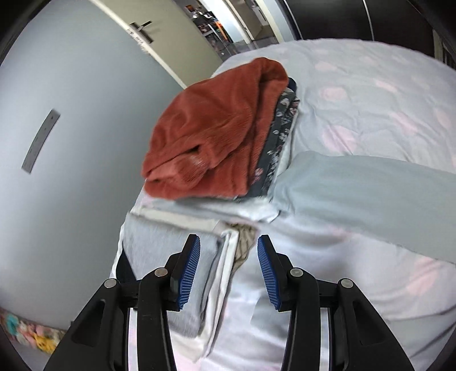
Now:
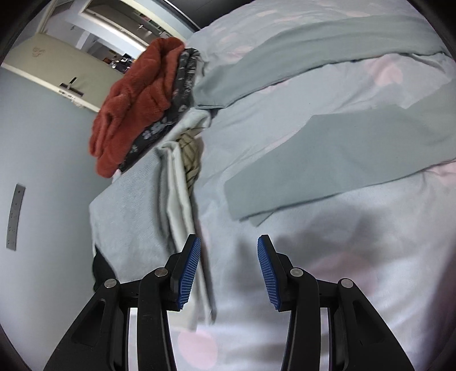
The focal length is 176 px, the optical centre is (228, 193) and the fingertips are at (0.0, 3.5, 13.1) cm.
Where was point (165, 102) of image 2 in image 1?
[244, 189]
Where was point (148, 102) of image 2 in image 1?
[227, 182]
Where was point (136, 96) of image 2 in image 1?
[216, 166]
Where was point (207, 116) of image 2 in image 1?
[275, 214]
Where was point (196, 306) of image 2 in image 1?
[203, 350]
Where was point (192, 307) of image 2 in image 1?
[201, 350]
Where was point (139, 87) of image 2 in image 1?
[222, 152]
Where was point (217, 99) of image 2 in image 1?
[293, 200]
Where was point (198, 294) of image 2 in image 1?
[207, 342]
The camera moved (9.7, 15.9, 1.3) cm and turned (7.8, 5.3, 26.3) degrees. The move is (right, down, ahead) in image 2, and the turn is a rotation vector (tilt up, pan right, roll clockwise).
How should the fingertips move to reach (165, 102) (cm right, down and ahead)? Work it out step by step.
Same point in image 1: (244, 189)
Lens distortion: too large to triangulate
Depth: about 22.6 cm
Right of the camera: about -9.5 cm
Down from the camera: about -13.7 cm
From the fingertips = (right, down, depth) - fingertips = (-9.5, -13.7, 22.6) - (0.0, 3.5, 13.1) = (-9.5, -17.2, 9.5) cm
Is that point where the fingertips would close? no
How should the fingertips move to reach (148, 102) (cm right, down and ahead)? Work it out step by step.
Same point in image 1: (227, 182)
Lens distortion: too large to triangulate
Depth: about 21.9 cm
Right of the camera: about -12.1 cm
Down from the camera: about -13.6 cm
From the fingertips = (right, down, depth) - fingertips = (-12.1, -13.6, 21.9) - (0.0, 3.5, 13.1) = (-12.1, -17.1, 8.8) cm
Is that point where the fingertips would close? no
